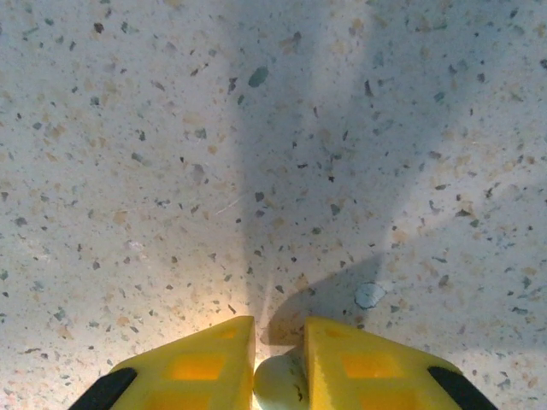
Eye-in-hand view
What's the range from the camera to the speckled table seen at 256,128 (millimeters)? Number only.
84
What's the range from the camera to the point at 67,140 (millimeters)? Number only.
88
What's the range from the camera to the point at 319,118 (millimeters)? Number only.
83
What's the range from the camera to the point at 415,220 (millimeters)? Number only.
86
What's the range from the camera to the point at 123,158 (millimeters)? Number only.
88
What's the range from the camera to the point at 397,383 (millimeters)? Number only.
58
